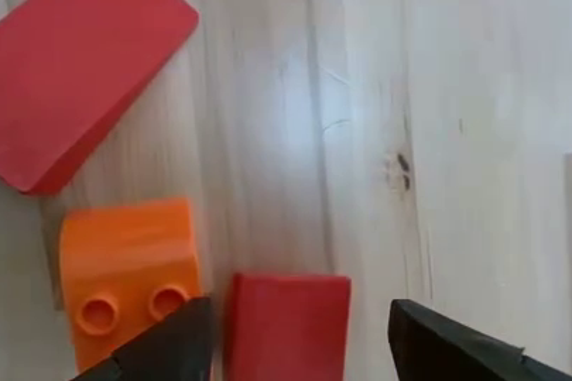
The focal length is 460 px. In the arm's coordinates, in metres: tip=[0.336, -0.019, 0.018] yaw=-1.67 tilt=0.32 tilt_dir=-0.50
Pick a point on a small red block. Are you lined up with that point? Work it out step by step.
Small red block: at (288, 346)
Spot straight below the gripper: (307, 317)
Gap right in the image ≈ -0.004 m
Gap up in the image ≈ -0.007 m
Image right, in the arm's axes = (cos(yaw), sin(yaw)) = (cos(-1.67), sin(-1.67)) = (-0.099, -0.995)
Image up, in the arm's axes = (-sin(yaw), cos(yaw)) = (0.995, -0.099)
Move = gap right × image right + gap up × image up = -0.004 × (-0.099, -0.995) + (-0.007) × (0.995, -0.099) = (-0.007, 0.005) m
New position = tip + move = (0.336, -0.019) + (-0.007, 0.005) = (0.329, -0.014) m
Length of the move = √((-0.007)² + 0.005²) = 0.009 m
Lined up (within 0.02 m)? 0.009 < 0.02, so yes
